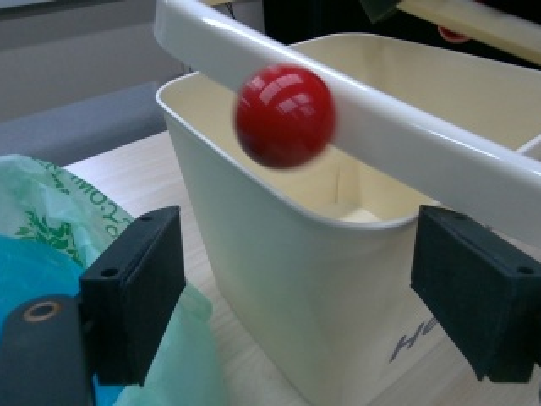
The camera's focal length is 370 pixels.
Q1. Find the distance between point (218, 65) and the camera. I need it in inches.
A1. 5.5

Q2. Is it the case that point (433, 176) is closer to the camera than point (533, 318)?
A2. no

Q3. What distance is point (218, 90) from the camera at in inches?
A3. 8.4

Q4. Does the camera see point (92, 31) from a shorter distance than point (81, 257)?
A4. no

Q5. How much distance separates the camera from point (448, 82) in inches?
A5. 8.3

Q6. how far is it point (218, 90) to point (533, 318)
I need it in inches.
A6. 7.4

